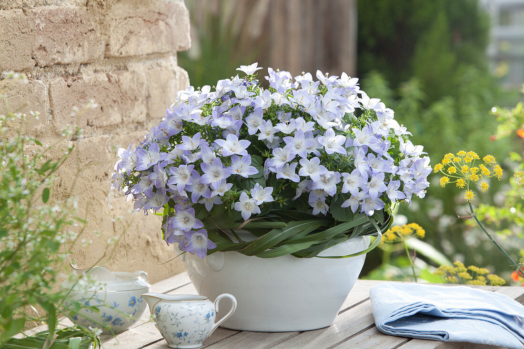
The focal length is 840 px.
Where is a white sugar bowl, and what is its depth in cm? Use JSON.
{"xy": [107, 298], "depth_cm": 116.3}
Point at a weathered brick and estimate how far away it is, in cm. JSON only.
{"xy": [105, 93], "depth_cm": 142.8}
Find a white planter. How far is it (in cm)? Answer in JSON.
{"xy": [278, 286], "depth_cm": 116.6}
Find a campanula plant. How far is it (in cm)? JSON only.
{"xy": [272, 165], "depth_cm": 110.6}
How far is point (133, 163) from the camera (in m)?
1.170
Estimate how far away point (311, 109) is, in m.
1.149
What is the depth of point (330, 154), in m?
1.117
